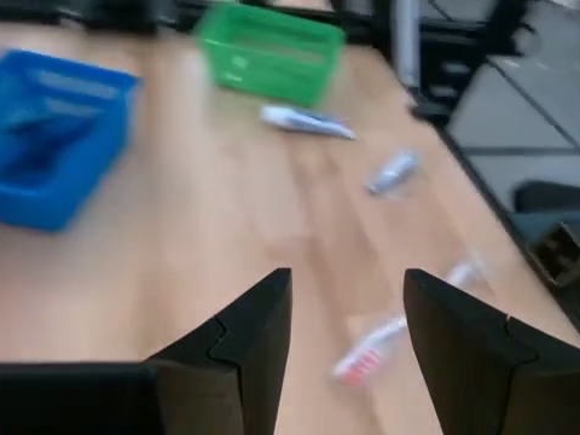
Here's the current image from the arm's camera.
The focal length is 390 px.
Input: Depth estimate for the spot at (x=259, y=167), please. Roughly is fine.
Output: Depth: 37cm.
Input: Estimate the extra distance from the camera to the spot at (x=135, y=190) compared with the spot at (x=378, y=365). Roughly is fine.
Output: It's 7cm farther away.
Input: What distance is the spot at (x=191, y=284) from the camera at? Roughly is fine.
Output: The spot at (x=191, y=284) sits about 28cm away.
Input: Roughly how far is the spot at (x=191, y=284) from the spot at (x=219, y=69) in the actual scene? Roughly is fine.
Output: Roughly 26cm in a straight line.
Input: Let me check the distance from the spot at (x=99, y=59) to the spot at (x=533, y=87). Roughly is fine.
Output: I'd say 213cm.
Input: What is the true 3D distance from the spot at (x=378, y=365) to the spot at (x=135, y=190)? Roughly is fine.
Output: It's about 24cm.
